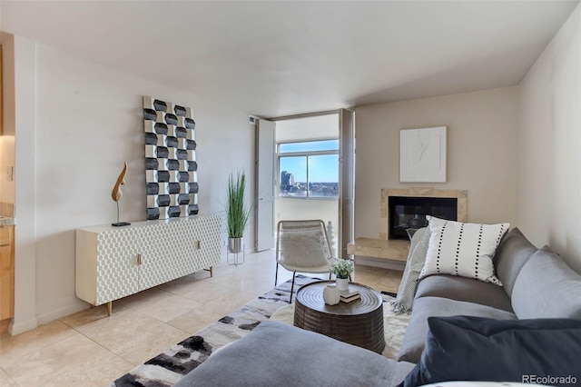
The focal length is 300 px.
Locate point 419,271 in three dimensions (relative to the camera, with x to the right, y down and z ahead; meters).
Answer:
(1.10, 0.66, 2.52)

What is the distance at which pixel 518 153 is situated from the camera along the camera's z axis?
359 cm

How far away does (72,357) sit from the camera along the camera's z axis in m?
2.08

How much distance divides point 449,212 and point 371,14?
293 centimetres

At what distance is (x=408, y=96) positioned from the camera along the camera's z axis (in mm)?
4012

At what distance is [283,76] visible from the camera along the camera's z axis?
3.29 m

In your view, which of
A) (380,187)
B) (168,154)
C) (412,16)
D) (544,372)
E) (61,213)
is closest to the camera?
(544,372)

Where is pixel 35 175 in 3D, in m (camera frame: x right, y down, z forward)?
(-2.19, -0.15, 2.55)

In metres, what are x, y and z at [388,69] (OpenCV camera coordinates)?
(1.02, -1.29, 3.08)

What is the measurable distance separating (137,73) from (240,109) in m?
1.78

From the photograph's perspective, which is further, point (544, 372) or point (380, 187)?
point (380, 187)

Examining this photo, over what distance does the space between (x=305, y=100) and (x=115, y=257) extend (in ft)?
9.95

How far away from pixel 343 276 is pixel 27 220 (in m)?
2.66

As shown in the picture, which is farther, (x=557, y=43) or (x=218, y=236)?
(x=218, y=236)

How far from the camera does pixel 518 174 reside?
3.59m

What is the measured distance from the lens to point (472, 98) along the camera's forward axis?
12.5 ft

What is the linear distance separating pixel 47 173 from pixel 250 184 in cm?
291

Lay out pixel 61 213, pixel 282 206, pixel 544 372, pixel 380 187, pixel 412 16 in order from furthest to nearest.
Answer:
pixel 282 206 > pixel 380 187 > pixel 61 213 > pixel 412 16 > pixel 544 372

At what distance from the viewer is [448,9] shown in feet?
6.64

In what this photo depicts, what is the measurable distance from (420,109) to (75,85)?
406 centimetres

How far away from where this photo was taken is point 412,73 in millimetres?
3182

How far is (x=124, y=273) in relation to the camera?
2807mm

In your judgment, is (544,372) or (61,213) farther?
(61,213)
